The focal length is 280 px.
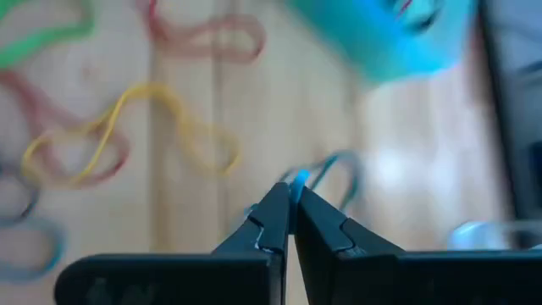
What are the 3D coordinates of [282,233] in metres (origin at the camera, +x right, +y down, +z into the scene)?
(0.003, 0.020, 0.067)

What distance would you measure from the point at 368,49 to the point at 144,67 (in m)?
0.17

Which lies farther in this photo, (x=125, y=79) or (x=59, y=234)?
(x=125, y=79)

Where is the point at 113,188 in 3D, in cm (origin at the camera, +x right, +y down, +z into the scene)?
(-9.0, 2.2, 15.9)

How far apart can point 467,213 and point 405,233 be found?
0.10 metres

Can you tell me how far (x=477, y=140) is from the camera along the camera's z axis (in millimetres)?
327

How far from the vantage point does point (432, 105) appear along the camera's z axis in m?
0.30

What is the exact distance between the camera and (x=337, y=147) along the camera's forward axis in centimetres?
23.4

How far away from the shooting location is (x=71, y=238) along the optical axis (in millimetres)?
147

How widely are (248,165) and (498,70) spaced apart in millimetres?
360

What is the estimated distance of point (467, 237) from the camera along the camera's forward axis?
0.28 m

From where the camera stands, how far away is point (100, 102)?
162 millimetres

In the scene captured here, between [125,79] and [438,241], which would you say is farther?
[438,241]

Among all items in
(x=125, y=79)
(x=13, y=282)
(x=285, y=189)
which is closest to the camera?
(x=285, y=189)

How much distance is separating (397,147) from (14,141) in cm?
28.5

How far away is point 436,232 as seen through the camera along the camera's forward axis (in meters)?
0.27

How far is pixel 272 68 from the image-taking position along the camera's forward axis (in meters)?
0.22

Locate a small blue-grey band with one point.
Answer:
(334, 169)
